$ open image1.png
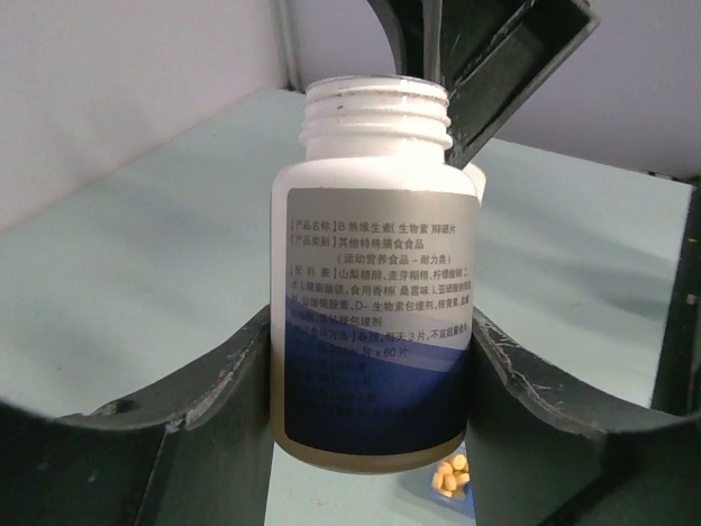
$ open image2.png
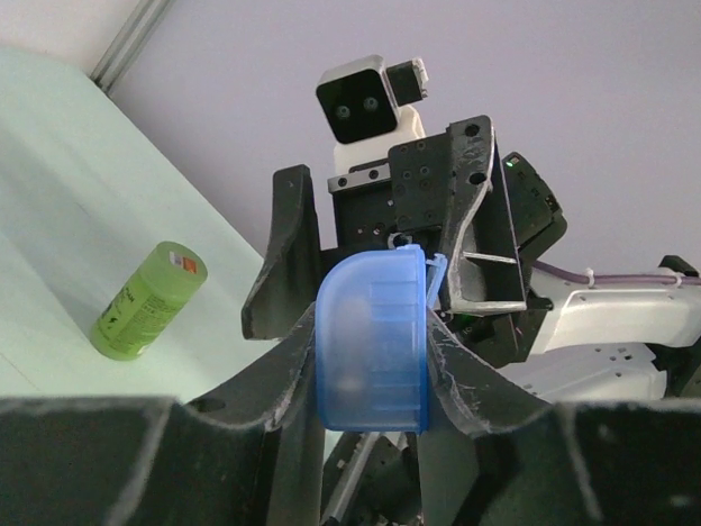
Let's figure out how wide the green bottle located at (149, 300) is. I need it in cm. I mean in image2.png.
4.9
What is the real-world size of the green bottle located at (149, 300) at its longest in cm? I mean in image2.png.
11.7
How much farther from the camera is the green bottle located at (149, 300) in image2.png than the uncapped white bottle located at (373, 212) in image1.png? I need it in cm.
29.8
